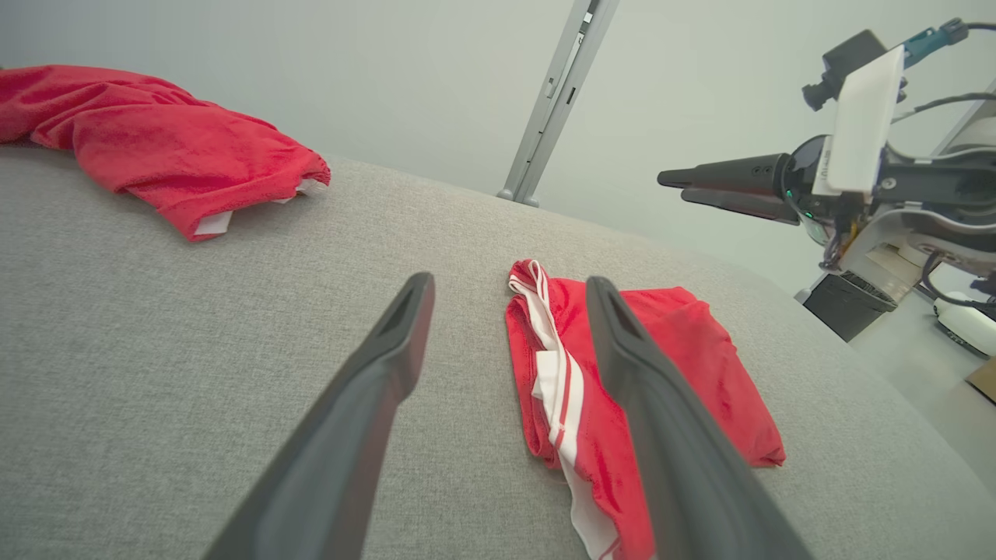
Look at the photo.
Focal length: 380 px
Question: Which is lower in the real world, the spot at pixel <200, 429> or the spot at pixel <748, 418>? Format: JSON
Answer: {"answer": "spot at pixel <200, 429>"}

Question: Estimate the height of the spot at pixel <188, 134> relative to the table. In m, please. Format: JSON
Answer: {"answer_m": 0.052}

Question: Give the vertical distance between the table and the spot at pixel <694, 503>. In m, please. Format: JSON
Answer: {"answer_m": 0.167}

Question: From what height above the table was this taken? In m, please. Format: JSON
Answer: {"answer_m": 0.215}

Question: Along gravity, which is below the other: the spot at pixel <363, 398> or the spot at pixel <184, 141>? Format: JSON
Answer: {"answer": "spot at pixel <184, 141>"}

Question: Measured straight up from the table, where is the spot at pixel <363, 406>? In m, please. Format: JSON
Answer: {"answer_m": 0.150}

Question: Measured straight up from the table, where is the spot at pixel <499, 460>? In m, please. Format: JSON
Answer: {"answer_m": 0.000}

